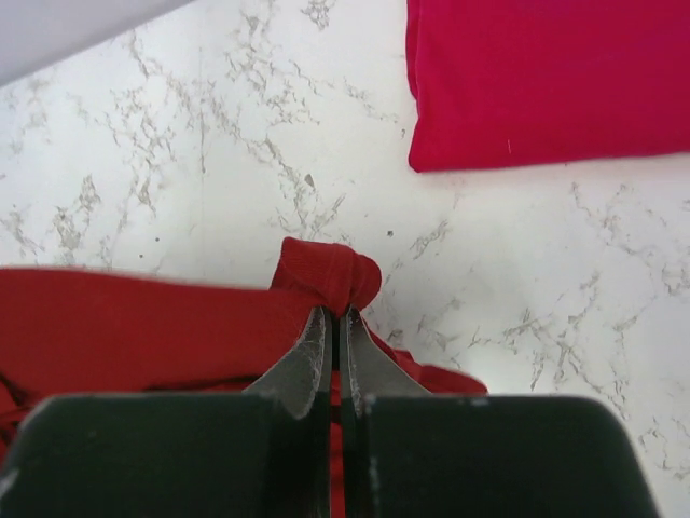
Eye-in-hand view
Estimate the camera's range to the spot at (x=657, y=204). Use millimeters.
Looks like 287 mm.
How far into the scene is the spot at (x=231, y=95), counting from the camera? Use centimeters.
Its depth is about 45.3 cm.
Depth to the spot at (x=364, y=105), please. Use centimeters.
39.3 cm or so.
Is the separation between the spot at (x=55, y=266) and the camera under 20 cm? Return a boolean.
False
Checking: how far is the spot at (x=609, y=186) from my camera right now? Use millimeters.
About 301 mm.
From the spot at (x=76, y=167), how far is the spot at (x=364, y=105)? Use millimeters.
Approximately 352 mm.
